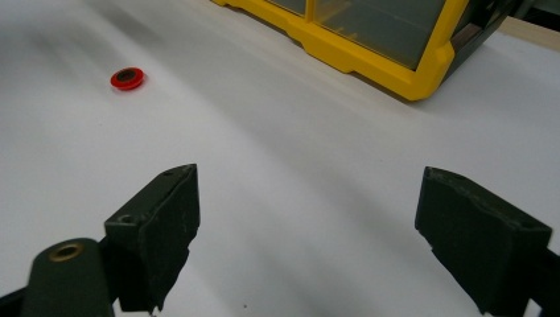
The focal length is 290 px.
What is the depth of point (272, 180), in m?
0.202
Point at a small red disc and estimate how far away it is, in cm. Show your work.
Location: (127, 78)
Endpoints: (111, 78), (143, 78)
Size in pixels = 143 - 111 = 32 px
Real size: about 2.9 cm
Depth = focal length * real size / size in pixels = 290 * 2.9 / 32 = 26.3 cm
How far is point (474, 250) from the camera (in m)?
0.075
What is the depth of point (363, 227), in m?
0.179
